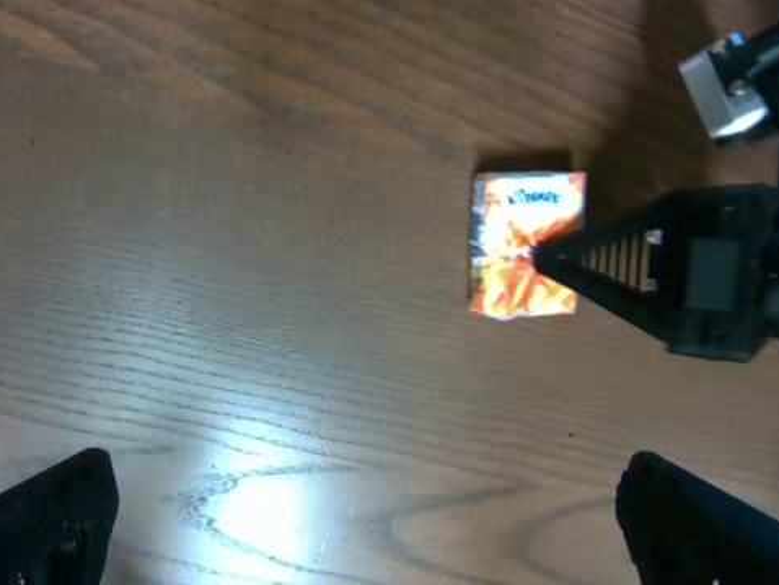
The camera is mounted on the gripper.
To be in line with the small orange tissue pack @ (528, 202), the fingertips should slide 8.3 cm to the right.
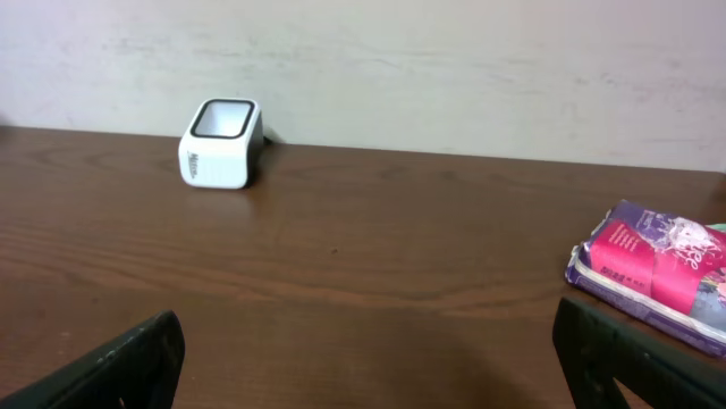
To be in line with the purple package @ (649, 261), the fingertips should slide 24.3 cm to the right.
